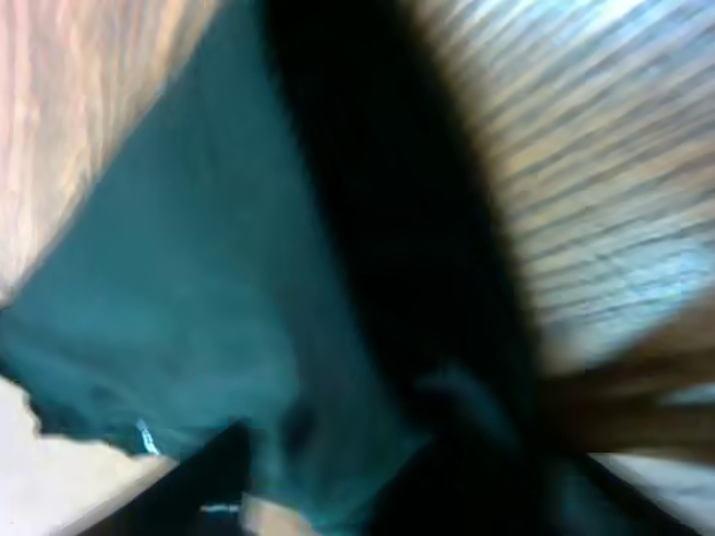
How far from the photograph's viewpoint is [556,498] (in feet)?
0.24

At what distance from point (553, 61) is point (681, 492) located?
0.08 meters

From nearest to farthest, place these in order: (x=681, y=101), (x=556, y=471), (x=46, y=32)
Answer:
1. (x=681, y=101)
2. (x=556, y=471)
3. (x=46, y=32)

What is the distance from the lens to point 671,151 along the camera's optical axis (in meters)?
0.05

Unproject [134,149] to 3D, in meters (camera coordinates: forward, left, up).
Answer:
(0.118, 0.053, 0.028)

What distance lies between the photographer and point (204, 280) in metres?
0.13

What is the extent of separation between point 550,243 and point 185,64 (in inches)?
2.84

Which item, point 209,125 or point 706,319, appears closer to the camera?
point 706,319

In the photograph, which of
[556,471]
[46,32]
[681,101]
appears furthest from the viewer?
[46,32]

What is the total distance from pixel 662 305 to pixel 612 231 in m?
0.01

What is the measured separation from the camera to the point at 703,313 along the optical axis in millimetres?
58

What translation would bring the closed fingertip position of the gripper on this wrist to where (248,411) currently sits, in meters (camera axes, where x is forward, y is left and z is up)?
(0.067, 0.042, -0.013)

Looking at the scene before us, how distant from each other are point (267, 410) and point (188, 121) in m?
0.09

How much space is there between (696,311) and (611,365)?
1.7 centimetres

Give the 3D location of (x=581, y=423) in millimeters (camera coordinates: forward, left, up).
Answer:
(85, -41, -28)

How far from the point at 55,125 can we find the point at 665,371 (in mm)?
167

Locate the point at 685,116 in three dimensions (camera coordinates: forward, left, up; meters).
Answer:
(0.047, -0.034, 0.015)

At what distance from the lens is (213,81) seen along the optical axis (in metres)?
0.09

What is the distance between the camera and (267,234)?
9.8 centimetres

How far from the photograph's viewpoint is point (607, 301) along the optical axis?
0.07 meters

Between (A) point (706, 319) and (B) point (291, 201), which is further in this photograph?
(B) point (291, 201)

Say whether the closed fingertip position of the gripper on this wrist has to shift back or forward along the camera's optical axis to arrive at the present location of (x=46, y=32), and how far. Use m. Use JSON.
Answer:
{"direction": "forward", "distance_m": 0.022}

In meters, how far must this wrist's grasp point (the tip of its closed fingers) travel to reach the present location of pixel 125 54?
0.10

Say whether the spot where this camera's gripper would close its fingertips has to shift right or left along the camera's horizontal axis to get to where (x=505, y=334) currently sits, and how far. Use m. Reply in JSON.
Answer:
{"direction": "right", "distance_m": 0.019}

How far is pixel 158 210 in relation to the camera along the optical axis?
0.414 feet

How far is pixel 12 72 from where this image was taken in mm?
143

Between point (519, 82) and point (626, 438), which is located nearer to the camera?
point (519, 82)
